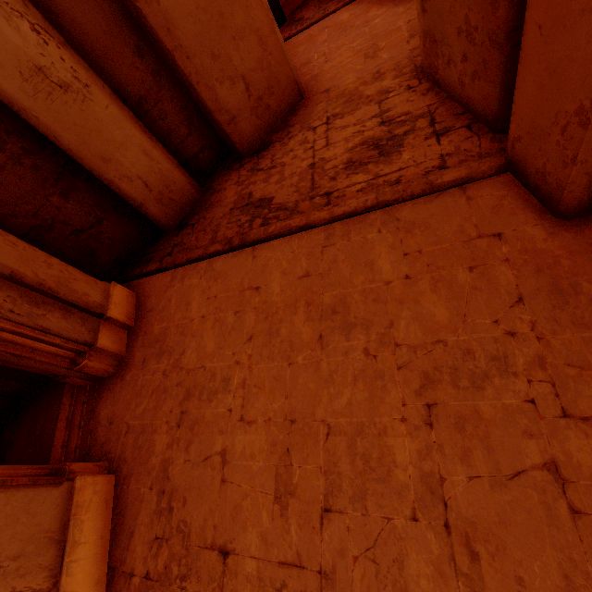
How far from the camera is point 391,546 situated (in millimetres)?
2301

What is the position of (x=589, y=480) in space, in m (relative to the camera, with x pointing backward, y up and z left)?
(-2.01, -1.25, -1.99)

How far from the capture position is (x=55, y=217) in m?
5.09

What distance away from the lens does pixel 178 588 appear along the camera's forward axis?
284 cm

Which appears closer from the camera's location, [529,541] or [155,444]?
[529,541]

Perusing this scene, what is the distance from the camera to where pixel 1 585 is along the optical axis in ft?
8.45

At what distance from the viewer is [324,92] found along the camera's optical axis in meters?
5.92

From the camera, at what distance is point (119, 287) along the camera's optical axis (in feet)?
17.2

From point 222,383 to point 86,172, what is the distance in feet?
14.3

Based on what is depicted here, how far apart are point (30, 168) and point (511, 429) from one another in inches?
273

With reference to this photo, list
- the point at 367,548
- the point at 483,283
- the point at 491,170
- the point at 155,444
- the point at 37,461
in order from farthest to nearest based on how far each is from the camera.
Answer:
the point at 37,461 → the point at 155,444 → the point at 491,170 → the point at 483,283 → the point at 367,548

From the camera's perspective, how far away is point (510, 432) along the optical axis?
2303 millimetres

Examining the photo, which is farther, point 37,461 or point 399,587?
point 37,461

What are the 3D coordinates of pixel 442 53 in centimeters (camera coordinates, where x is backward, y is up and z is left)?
(-396, 325, -196)

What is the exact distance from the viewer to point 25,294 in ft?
12.9

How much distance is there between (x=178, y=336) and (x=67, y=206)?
311 cm

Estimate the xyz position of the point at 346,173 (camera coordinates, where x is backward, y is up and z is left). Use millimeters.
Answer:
(-4512, 1868, -768)

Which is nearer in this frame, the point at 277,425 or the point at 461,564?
the point at 461,564

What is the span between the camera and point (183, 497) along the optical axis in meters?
3.25

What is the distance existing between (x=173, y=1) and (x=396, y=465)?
6420mm

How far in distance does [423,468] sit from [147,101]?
6515mm

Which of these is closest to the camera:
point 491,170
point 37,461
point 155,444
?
point 491,170

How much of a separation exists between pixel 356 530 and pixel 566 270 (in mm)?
2893
